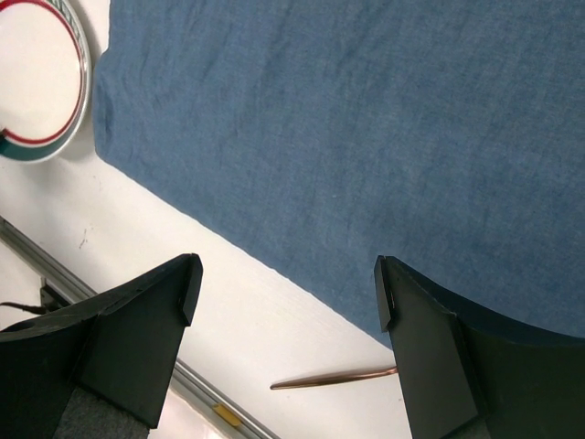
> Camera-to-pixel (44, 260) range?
0.559 m
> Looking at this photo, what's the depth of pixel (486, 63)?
0.195 m
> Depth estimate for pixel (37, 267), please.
0.560 m
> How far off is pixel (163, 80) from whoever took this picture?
0.320 m
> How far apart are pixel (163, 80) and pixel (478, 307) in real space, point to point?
0.320 m
